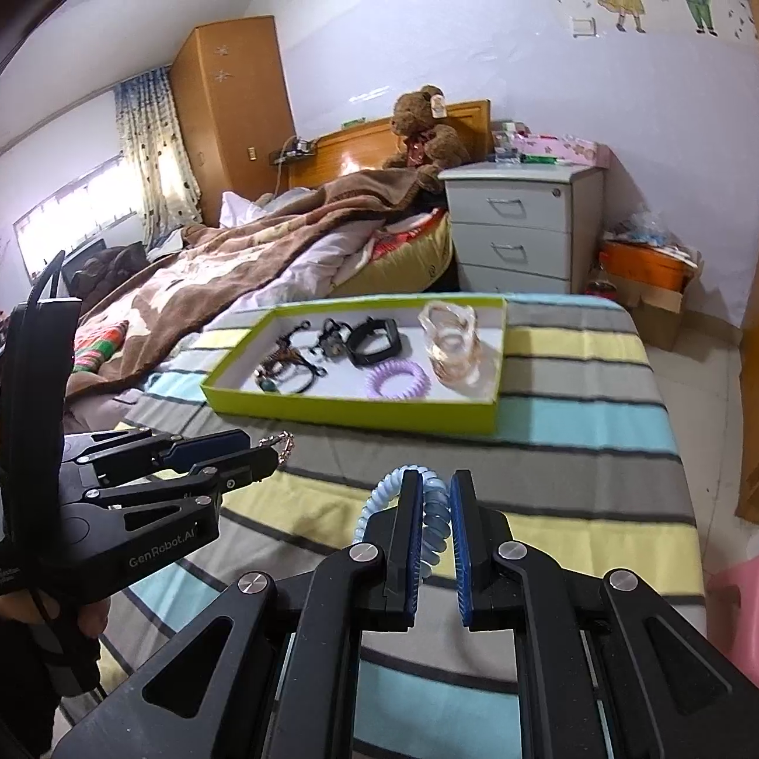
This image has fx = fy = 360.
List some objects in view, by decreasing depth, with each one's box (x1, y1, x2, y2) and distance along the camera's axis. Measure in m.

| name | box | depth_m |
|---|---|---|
| brown teddy bear | [383, 85, 471, 192] | 0.989 |
| gray drawer cabinet | [440, 163, 604, 294] | 0.903 |
| black smart band | [345, 318, 402, 367] | 0.356 |
| clear beige coil bracelet | [419, 301, 482, 385] | 0.294 |
| purple coil hair tie | [367, 359, 431, 400] | 0.287 |
| green shallow box | [201, 294, 506, 434] | 0.253 |

